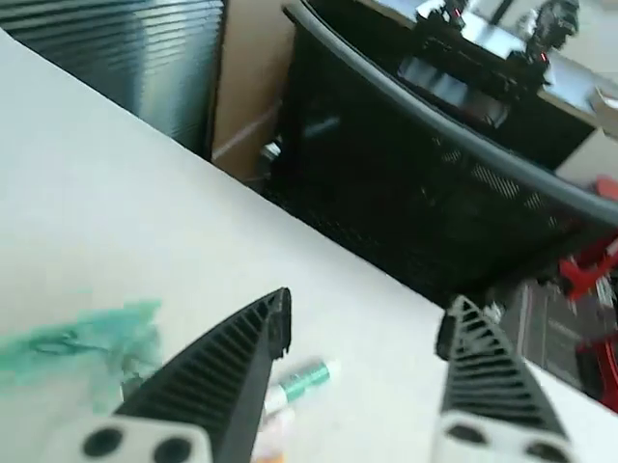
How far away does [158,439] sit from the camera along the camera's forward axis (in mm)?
74

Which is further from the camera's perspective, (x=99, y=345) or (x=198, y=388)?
(x=99, y=345)

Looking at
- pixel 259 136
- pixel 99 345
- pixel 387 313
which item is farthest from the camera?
pixel 259 136

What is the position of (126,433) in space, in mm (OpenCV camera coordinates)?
(-33, 34, 74)

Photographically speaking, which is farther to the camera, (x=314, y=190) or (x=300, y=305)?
(x=314, y=190)

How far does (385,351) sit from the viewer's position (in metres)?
0.446

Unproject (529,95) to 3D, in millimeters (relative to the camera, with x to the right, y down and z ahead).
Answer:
(533, -343, 1100)

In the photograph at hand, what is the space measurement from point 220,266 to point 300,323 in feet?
0.334

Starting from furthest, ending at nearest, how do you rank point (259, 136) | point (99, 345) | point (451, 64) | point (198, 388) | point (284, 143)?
point (259, 136) → point (451, 64) → point (284, 143) → point (99, 345) → point (198, 388)

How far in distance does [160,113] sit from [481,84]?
33.44 inches

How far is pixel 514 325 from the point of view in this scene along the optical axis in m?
1.659

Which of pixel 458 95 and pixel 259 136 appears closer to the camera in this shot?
pixel 458 95

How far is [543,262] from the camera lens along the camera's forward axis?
52.9cm

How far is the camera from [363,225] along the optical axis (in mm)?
666

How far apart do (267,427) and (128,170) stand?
0.328 metres

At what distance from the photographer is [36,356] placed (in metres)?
0.335

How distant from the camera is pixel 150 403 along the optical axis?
0.086 metres

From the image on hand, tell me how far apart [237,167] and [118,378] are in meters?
1.226

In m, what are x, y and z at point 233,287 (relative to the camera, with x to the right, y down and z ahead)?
(-0.085, 0.056, 0.438)

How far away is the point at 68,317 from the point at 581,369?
1.778 m

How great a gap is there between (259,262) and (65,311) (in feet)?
0.606

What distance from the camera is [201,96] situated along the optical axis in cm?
117.8

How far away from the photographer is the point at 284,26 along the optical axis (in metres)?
1.314
